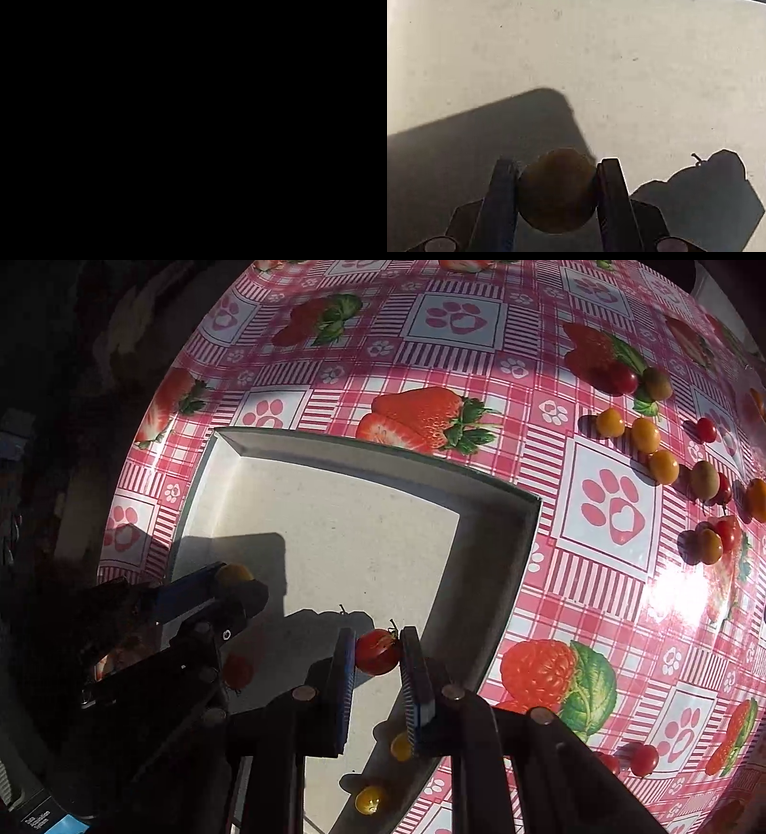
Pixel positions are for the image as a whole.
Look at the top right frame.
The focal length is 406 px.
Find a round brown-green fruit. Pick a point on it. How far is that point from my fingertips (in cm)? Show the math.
Where the fingertips would meet: pixel (556, 171), depth ~ 13.1 cm
Round brown-green fruit: pixel (558, 188), depth ~ 10.8 cm
Forward = object depth - fingertip depth = 10.8 - 13.1 = -2.3 cm
Right of the fingertips ~ 0.1 cm
Down from the fingertips ~ -0.1 cm
Distance = sqrt(forward**2 + right**2 + down**2) = sqrt((-2.3)**2 + 0.1**2 + (-0.1)**2) = 2.3 cm
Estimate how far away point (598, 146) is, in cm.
15.5
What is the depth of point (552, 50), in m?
0.16
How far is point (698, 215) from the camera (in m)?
0.15
